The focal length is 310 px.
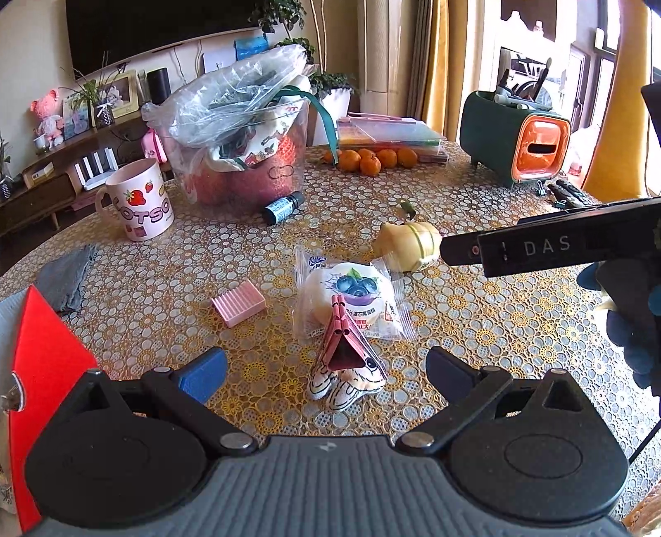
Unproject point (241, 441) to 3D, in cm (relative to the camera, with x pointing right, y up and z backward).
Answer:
(-1.9, -3.7, -6.0)

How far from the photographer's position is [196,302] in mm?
289

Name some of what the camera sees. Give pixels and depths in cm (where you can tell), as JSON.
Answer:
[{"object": "pink clip", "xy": [345, 347], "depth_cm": 18.8}, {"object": "table", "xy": [496, 314], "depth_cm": 26.3}, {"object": "red box", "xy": [46, 364]}]

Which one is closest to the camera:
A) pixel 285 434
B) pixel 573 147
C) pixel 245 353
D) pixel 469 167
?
pixel 285 434

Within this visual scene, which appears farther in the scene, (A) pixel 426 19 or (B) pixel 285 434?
(A) pixel 426 19

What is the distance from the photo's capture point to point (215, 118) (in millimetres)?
321

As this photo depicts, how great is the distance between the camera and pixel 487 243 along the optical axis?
0.12 metres

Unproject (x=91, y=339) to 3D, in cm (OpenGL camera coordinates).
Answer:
(-24.7, -6.7, -25.0)

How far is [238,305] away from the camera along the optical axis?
280mm

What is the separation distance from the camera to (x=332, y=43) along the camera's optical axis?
1389 mm

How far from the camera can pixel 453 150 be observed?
0.58 meters

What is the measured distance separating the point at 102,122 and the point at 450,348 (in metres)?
1.84

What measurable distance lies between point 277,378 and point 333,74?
170.3cm

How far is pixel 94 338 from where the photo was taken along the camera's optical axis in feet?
0.83

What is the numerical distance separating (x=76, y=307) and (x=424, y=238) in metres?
0.39

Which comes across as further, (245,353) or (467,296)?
(467,296)

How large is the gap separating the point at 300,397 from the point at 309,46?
5.791 ft

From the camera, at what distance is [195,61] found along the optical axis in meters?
1.36
